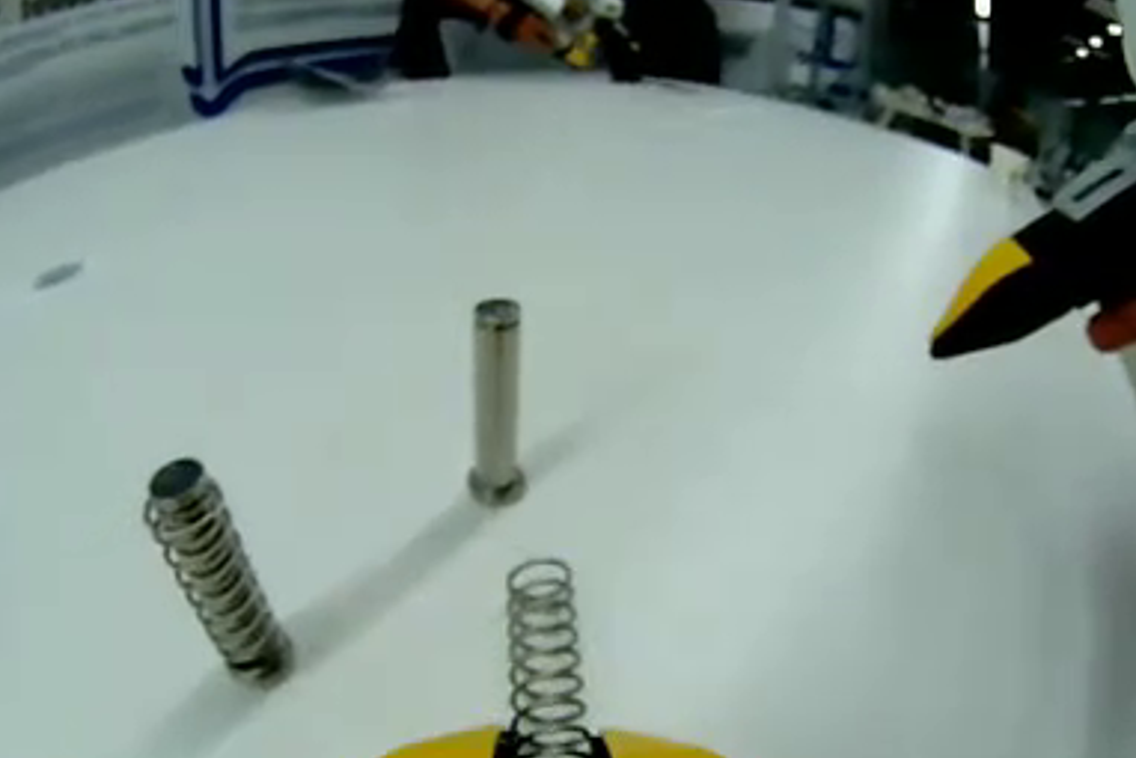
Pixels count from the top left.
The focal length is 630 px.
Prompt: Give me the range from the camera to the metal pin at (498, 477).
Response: 0.177 m.

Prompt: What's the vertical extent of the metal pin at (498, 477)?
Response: 0.057 m.

